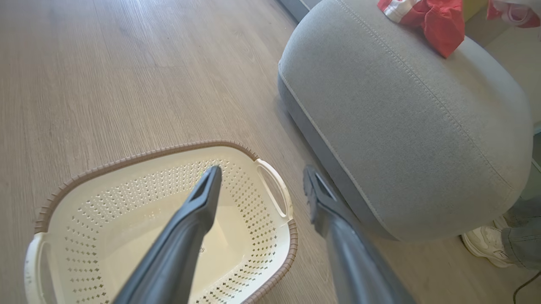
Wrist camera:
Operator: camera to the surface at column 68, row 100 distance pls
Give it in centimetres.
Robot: 43.7 cm
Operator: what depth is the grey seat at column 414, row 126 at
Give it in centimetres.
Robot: 35.6 cm
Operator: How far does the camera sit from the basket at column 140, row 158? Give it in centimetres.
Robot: 28.3 cm
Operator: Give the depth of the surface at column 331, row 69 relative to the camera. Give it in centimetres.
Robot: 44.6 cm
